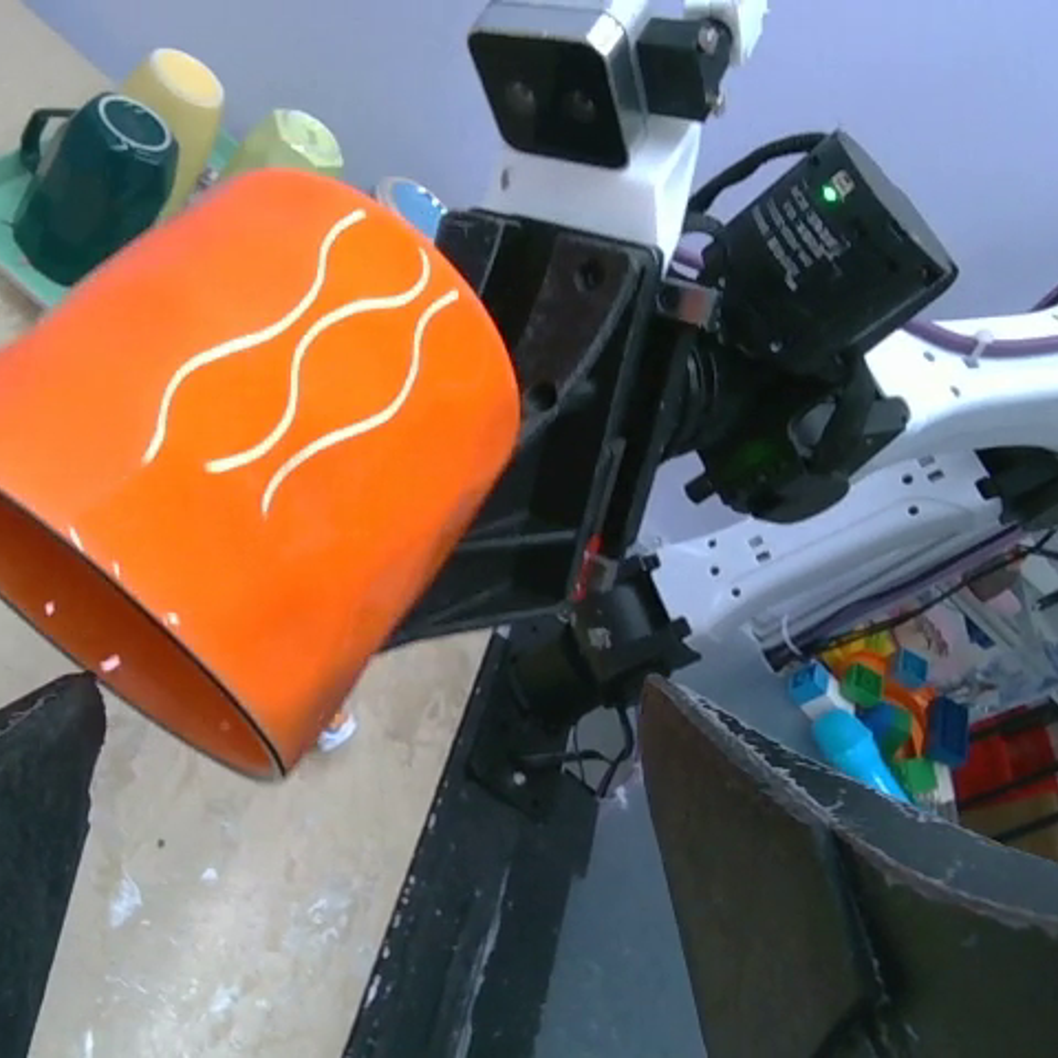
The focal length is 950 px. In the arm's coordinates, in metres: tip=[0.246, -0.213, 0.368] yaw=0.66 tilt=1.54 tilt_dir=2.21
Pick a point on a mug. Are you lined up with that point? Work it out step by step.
Mug: at (243, 422)
Going straight down, the gripper lands at: (265, 775)
Error right in the image ~ -0.034 m
Error up in the image ~ 0.025 m
Image right, in the arm's axes = (cos(yaw), sin(yaw)) = (cos(0.66), sin(0.66)) = (0.790, 0.613)
Image up, in the arm's axes = (-sin(yaw), cos(yaw)) = (-0.613, 0.790)
Move = error right * image right + error up * image up = -0.034 * (0.790, 0.613) + 0.025 * (-0.613, 0.790) = (-0.042, -0.001) m
Target = tip + move = (0.246, -0.213) + (-0.042, -0.001) = (0.204, -0.214) m
Distance to move = sqrt((-0.042)**2 + (-0.001)**2) = 0.042 m
Lined up (within 0.02 m)? 0.042 >= 0.02, so no
